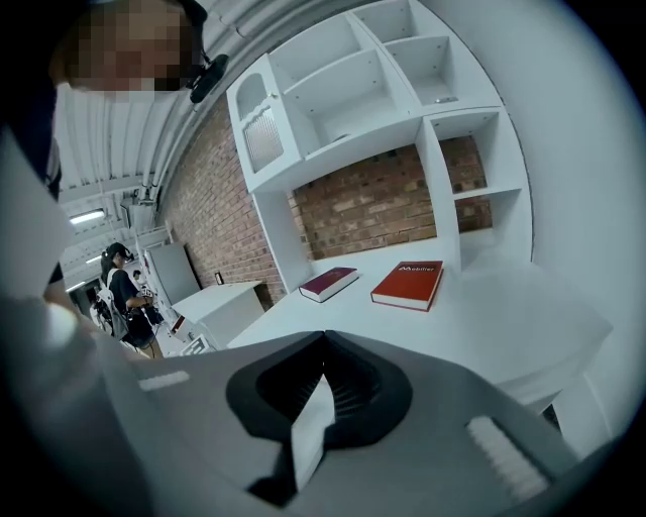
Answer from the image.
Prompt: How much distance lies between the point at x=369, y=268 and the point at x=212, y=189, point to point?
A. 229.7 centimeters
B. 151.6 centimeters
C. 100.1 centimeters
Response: B

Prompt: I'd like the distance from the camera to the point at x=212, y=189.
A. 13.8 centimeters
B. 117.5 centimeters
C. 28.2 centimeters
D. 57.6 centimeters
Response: B

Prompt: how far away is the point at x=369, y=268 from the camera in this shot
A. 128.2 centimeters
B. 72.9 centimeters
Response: B

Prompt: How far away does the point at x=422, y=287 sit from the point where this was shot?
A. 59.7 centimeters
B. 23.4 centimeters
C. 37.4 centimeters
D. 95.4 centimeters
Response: C

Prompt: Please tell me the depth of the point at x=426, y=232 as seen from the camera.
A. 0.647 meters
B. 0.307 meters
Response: A

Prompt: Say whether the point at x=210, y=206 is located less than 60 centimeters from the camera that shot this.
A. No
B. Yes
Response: A

